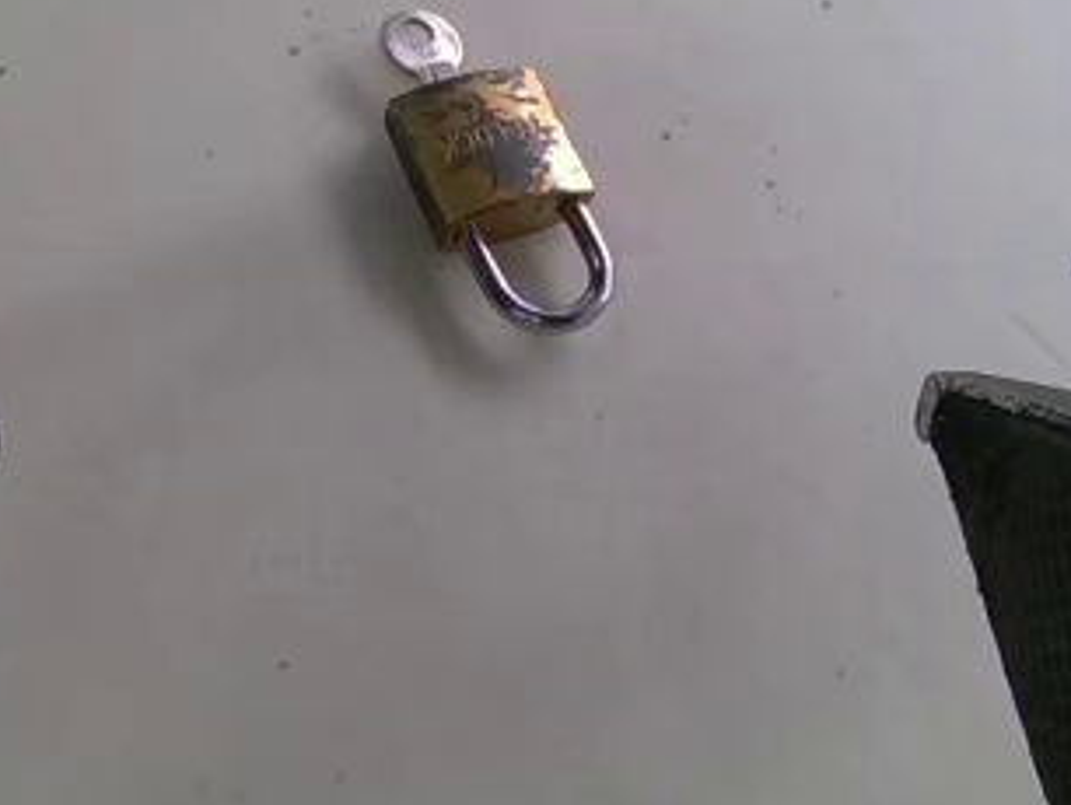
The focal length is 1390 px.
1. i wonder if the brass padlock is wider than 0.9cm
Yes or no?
yes
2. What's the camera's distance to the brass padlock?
about 18.2cm
